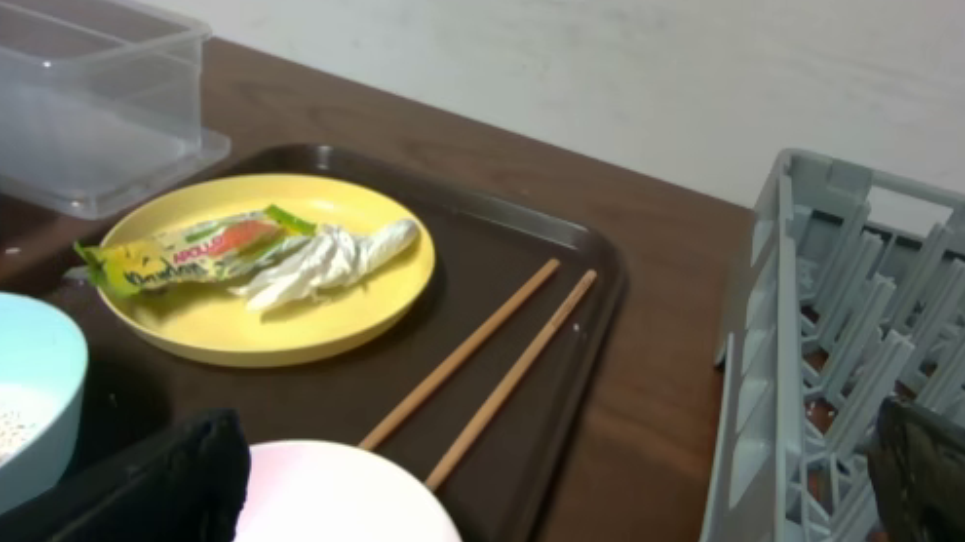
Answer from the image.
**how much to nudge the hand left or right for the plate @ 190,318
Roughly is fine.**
191 mm to the left

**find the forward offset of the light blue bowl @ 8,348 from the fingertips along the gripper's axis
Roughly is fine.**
161 mm

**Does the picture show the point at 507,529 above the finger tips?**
no

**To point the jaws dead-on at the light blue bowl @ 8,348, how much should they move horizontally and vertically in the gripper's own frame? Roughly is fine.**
244 mm to the left, 97 mm down

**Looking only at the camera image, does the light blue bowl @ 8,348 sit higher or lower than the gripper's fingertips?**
higher

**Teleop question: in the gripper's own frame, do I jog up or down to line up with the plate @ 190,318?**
down

